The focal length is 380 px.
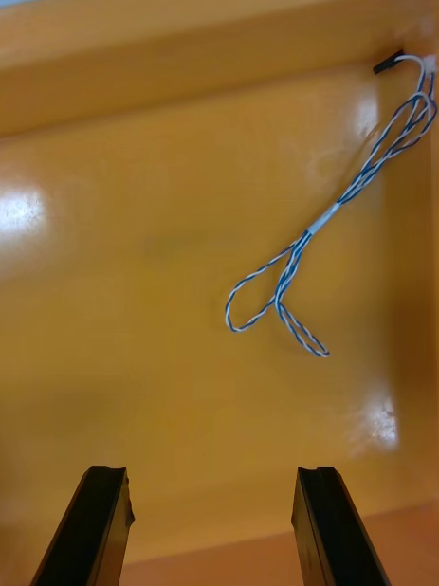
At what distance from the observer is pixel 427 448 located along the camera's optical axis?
9.25 inches

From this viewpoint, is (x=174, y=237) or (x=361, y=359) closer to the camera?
(x=174, y=237)

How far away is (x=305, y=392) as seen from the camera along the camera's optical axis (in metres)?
0.217

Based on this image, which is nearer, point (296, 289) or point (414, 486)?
point (296, 289)

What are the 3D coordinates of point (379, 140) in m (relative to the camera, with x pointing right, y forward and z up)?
(0.076, 0.177, 0.072)

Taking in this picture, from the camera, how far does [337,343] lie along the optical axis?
0.692 ft

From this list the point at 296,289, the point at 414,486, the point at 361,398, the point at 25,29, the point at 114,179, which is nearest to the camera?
the point at 25,29

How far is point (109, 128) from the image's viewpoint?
0.174 meters

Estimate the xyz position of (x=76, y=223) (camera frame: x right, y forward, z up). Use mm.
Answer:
(-71, 184, 35)

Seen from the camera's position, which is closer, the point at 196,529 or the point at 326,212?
the point at 326,212

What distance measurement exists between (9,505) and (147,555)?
94mm

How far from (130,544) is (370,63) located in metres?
0.306

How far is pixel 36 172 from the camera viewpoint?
0.580ft

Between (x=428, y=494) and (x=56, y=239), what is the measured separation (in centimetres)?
27.7

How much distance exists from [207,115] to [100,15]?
0.231 ft

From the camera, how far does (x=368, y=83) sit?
17.7 cm

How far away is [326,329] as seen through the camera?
0.208m

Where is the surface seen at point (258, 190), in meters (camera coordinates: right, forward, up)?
(0.019, 0.186, 0.051)

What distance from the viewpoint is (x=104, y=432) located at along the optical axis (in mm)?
216

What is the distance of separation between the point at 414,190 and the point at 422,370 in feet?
0.340

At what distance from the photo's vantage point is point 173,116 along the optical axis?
175 millimetres

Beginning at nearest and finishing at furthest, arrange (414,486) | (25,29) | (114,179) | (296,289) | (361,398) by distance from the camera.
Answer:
(25,29) → (114,179) → (296,289) → (361,398) → (414,486)

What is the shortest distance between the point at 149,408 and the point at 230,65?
17.6cm
